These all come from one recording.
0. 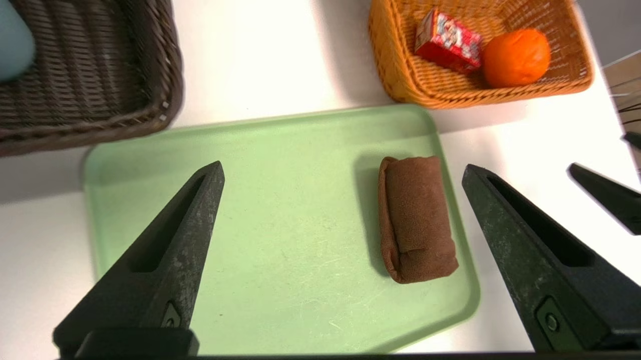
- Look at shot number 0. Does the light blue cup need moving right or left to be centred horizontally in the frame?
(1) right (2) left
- 1
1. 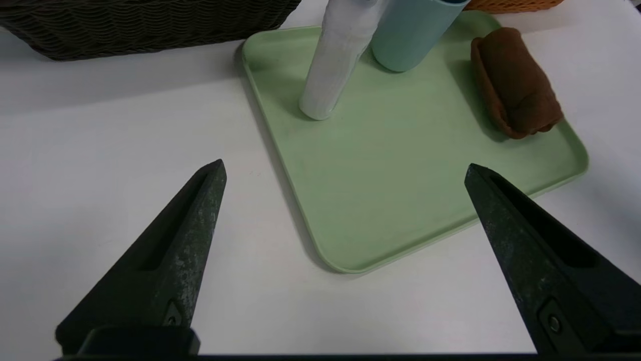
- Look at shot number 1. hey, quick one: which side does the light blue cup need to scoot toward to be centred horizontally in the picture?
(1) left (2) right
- 1
